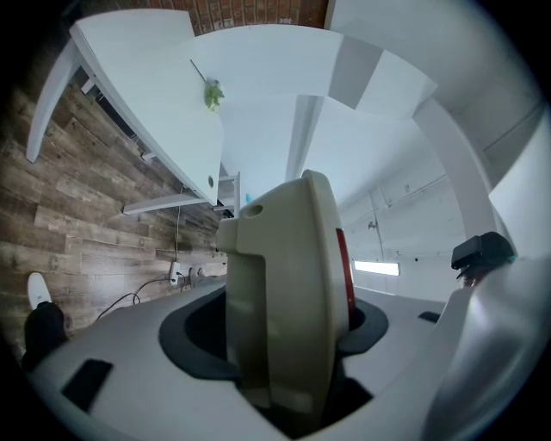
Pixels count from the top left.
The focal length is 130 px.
what depth is pixel (170, 211) at
Measure in centimeters.
107.5 cm, roughly.
Checking: how far is pixel (311, 183) from pixel (190, 248)? Measure in centimeters.
Somewhere around 168.5 cm.
Based on this photo, what's the distance between pixel (170, 211) and pixel (288, 250)? Measure in centimeters.
Close to 144.4 cm.
pixel (190, 248) or pixel (288, 250) nearer to camera
Pixel (288, 250), it seems.
Checking: how far is pixel (235, 243) from pixel (299, 235)? Measure in centimeters.
My estimate is 4.2 cm.
Camera distance of pixel (311, 183)? Measure in centimeters.
Somewhere near 7.4 cm.
Pixel (284, 300) is it farther from camera than pixel (235, 243)? True or false?
False
So how far away from us is pixel (299, 235) in this picture? Measure in centimeters.
Pixel (299, 235) sits about 6.9 cm away.
